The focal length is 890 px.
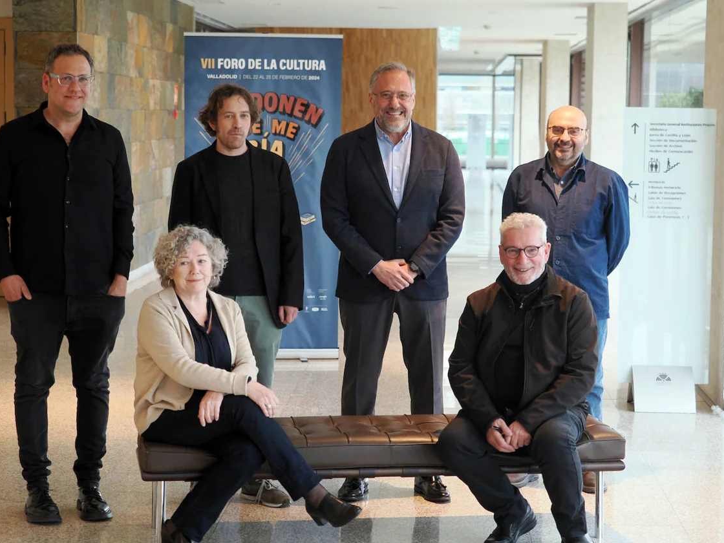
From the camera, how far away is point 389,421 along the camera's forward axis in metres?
3.59

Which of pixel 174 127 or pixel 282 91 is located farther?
pixel 174 127

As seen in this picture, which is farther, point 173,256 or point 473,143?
point 473,143

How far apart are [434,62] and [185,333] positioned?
42.7 feet

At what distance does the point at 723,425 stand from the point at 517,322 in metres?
2.36

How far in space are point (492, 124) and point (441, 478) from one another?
3240 cm

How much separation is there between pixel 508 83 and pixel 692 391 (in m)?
31.9

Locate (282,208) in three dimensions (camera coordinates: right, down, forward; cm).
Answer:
(-35, -27, 388)

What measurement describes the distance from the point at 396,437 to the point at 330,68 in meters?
3.31

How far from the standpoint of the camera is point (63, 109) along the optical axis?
3462 mm

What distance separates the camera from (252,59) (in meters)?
5.94

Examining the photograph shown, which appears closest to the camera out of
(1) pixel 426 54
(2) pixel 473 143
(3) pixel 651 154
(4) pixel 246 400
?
(4) pixel 246 400

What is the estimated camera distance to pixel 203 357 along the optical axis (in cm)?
327

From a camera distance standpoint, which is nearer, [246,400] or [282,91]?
[246,400]

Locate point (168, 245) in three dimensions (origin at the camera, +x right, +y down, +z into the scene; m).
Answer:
(-0.71, -0.10, 3.27)

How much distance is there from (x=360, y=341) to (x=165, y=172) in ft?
26.0

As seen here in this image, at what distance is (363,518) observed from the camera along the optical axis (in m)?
3.70

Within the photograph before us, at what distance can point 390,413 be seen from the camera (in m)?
5.29

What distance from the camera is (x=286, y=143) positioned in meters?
6.12

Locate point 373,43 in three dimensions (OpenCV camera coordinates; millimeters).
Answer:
(195, -3934, 15409)

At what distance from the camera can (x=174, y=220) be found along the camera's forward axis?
384 centimetres

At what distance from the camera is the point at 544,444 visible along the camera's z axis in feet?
10.4

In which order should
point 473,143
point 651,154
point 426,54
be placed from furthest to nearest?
point 473,143, point 426,54, point 651,154
